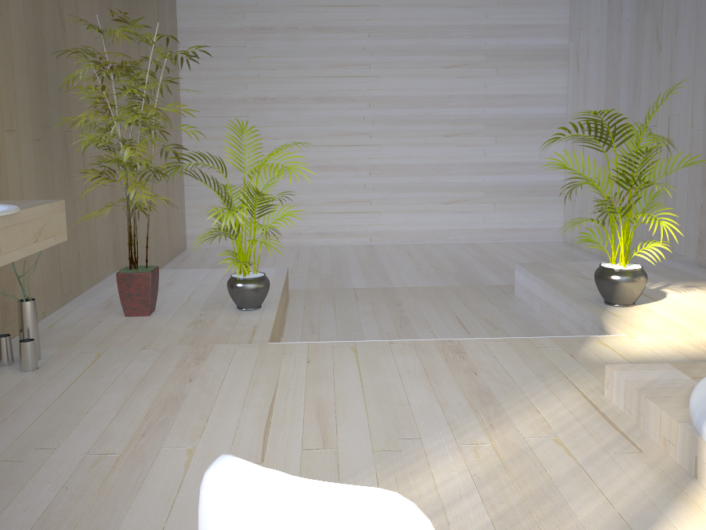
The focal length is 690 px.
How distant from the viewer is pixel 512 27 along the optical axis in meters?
8.00

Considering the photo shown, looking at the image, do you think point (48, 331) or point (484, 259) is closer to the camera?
point (48, 331)

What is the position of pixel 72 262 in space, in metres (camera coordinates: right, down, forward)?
(-1.83, -0.02, 4.51)

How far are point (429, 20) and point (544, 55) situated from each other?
1.42 metres

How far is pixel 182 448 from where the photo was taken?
7.70 ft

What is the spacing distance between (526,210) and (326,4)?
3401 mm

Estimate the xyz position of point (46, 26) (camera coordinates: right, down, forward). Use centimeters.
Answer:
(-184, -143, 408)

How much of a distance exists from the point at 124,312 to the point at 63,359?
78 cm

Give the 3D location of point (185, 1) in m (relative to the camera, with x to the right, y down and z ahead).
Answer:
(-1.92, -3.02, 7.78)

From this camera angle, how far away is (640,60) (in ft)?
20.6

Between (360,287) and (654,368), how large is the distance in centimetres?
350

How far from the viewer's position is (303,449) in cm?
233

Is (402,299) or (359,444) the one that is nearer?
(359,444)

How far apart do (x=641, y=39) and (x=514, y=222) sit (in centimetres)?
275

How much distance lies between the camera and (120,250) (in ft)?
18.3

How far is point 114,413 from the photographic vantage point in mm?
2648

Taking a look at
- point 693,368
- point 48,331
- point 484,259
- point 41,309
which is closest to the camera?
point 693,368

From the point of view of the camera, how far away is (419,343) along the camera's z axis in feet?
11.4

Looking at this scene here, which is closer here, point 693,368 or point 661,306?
point 693,368

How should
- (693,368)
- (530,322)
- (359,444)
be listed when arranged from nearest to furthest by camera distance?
(359,444)
(693,368)
(530,322)

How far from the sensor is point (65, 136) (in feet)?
14.4

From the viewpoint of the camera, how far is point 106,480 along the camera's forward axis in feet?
7.00

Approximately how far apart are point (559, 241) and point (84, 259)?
5.70 m
